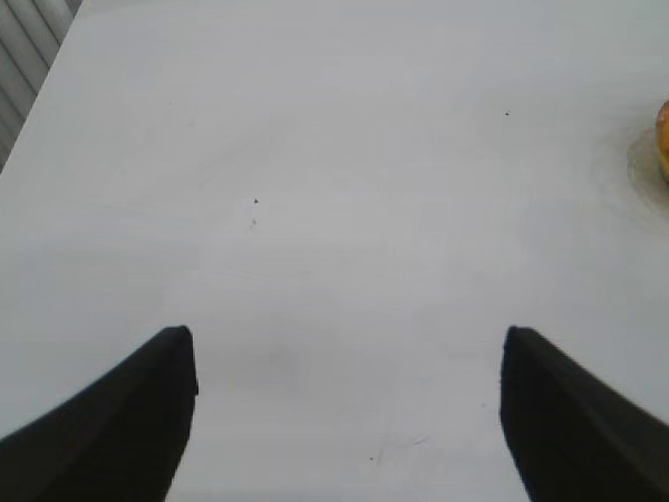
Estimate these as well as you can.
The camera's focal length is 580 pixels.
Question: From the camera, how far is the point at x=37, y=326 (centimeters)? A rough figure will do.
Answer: 38

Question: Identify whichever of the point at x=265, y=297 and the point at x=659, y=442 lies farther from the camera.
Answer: point at x=265, y=297

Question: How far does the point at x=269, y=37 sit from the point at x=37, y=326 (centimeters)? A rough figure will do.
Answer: 32

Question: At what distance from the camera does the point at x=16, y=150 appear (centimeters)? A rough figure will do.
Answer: 46

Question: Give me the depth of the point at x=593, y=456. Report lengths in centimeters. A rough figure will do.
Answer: 8

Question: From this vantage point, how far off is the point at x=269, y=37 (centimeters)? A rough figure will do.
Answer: 54

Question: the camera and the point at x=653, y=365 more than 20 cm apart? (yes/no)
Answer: yes

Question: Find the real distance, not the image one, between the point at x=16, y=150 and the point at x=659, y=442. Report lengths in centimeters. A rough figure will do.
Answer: 50

